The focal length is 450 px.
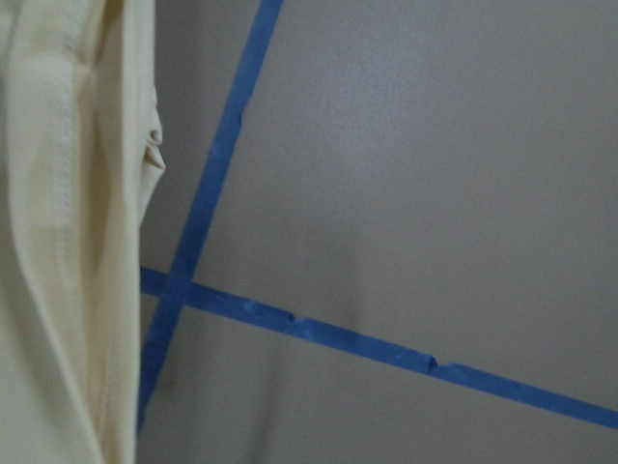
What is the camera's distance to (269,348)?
197mm

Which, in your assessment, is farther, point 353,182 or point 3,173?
point 353,182

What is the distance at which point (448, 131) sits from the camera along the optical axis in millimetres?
238

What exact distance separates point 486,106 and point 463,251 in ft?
0.271

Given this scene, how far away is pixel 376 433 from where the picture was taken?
208 millimetres

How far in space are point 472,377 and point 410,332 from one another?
4.3 centimetres

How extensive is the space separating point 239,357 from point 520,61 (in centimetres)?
22.6

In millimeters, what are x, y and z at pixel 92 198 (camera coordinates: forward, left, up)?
(169, 83, 12)

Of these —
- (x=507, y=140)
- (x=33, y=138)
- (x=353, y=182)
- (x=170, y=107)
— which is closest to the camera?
(x=33, y=138)

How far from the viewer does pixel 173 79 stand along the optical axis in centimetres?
19.5

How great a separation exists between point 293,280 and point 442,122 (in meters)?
0.117

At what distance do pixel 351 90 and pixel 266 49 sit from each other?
0.045 meters

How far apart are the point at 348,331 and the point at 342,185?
6.9cm

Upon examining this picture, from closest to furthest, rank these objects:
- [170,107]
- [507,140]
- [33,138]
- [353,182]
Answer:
1. [33,138]
2. [170,107]
3. [353,182]
4. [507,140]

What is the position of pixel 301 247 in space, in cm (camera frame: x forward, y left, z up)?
(20.7, 0.4, -0.8)

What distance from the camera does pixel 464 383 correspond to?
226 millimetres

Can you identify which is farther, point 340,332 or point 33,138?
point 340,332

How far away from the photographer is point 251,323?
0.643ft

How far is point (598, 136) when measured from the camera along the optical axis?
27.1 cm

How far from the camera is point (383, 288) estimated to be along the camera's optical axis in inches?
8.56

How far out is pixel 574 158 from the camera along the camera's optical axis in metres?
0.264

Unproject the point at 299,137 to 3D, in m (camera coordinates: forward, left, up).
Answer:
(0.211, 0.005, 0.044)
